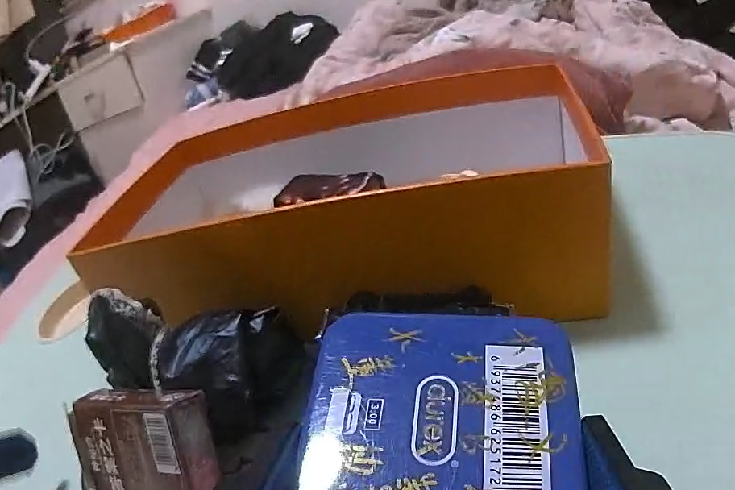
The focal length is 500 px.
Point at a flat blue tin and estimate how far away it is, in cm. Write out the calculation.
Position in the image: (439, 436)
Edges: (303, 437), (582, 446)
Size in pixels = √((582 - 303)² + (446 - 437)²) = 279 px
Real size ≈ 6.2 cm
Distance = focal length · real size / size in pixels = 500 · 6.2 / 279 = 11.1 cm
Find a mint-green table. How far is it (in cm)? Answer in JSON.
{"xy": [721, 396], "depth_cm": 14.9}
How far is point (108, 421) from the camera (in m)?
0.140
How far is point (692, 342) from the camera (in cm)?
16.9
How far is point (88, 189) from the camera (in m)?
1.375
